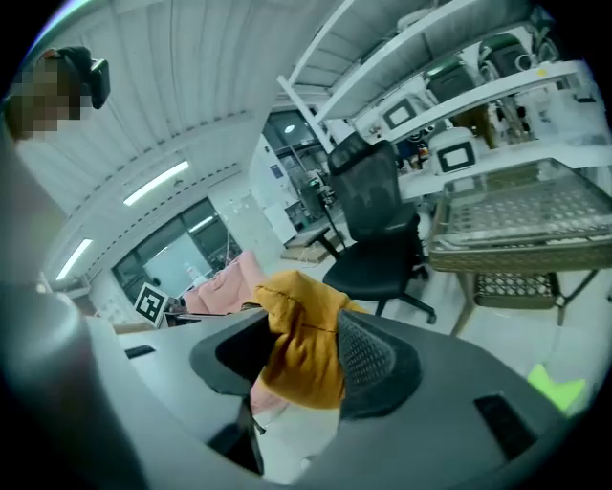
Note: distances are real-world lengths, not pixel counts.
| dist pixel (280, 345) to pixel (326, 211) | 1.76 metres |
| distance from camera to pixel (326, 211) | 1.76 metres |
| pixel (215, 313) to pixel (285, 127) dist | 6.07 metres |
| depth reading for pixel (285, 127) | 4.56 metres |
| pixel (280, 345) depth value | 0.08 metres |
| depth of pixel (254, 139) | 2.49 metres |
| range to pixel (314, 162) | 5.04 metres |
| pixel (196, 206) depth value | 3.20 metres |
